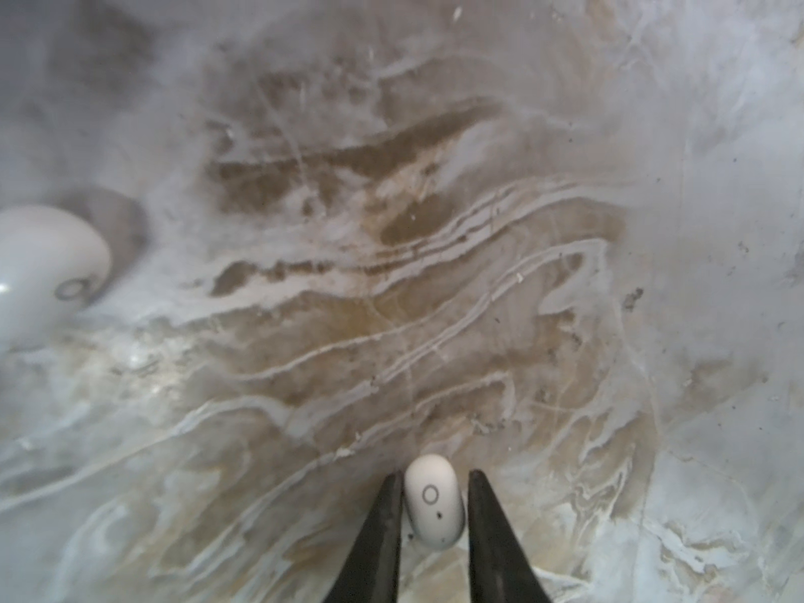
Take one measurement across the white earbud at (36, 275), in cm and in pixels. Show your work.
Actual size ~ 1.9 cm
Edge pixels: (36, 205), (36, 333)
Size in the image = 333 - 205 = 128 px
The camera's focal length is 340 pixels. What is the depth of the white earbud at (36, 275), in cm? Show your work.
Depth = focal length * actual size / size in the image = 340 * 1.9 / 128 = 5.0 cm
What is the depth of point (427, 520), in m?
0.087
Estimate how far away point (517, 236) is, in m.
0.095
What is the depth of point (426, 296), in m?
0.089
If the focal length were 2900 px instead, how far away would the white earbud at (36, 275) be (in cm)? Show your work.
Depth = focal length * actual size / size in the image = 2900 * 1.9 / 128 = 43.0 cm
